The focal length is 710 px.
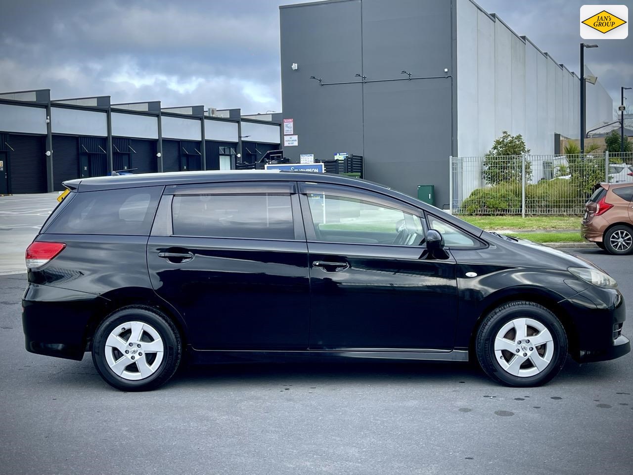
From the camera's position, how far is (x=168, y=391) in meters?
5.53

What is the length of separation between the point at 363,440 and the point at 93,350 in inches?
91.9

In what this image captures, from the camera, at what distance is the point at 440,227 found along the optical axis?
554 cm

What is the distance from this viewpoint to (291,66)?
105 ft

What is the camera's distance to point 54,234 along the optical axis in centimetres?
563

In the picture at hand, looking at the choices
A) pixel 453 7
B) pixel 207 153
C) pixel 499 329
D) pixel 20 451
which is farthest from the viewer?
pixel 207 153

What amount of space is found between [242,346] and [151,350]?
692mm

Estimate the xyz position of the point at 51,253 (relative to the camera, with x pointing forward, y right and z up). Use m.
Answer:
(5.56, -2.08, -0.12)

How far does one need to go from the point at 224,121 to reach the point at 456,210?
45599mm

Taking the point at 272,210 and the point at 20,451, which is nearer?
the point at 20,451

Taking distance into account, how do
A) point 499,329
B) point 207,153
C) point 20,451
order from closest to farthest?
point 20,451 → point 499,329 → point 207,153

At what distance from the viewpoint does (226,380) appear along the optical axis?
5852 millimetres

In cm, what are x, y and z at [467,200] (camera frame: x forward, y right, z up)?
(2614, 557, 138)

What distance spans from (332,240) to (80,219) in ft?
6.63

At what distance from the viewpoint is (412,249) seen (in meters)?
5.44

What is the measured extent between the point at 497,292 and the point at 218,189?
230 centimetres

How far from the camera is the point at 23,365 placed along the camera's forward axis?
21.1 feet

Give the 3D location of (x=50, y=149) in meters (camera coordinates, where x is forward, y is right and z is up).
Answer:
(55.62, -20.87, 6.93)

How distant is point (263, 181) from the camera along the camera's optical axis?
222 inches

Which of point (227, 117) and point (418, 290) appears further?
point (227, 117)

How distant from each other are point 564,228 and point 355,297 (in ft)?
54.8

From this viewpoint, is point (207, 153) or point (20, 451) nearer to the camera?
point (20, 451)

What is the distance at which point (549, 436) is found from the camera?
434 cm
